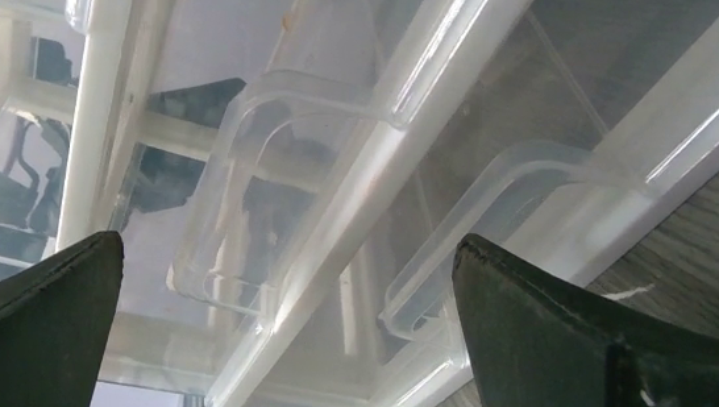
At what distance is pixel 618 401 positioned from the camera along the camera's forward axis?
7.9 centimetres

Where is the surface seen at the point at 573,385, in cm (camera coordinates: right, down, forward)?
(3.2, 2.7, 9.1)

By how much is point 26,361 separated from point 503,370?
0.293ft

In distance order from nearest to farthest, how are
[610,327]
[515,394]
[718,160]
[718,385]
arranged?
[718,385]
[610,327]
[515,394]
[718,160]

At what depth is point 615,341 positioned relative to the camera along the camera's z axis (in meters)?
0.082

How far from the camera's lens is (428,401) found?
0.691 ft

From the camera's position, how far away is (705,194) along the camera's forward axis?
0.463 feet

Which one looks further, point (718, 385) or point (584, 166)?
point (584, 166)

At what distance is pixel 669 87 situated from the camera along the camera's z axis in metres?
0.149

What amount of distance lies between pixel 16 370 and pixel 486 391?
0.310 ft

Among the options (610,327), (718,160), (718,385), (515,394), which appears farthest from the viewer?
(718,160)

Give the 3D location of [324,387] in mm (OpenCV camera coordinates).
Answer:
(-14, 72, 227)

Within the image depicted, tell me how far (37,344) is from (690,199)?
14.6cm

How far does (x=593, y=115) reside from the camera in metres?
0.161

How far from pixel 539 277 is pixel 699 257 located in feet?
0.164

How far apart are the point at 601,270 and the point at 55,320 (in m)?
0.135

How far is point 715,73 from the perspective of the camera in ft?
0.459

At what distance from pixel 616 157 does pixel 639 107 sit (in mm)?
14

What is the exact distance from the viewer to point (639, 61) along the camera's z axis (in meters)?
0.154

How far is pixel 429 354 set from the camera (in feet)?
0.673

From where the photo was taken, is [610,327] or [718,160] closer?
[610,327]

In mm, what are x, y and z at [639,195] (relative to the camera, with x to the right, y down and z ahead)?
(69, -2, 149)
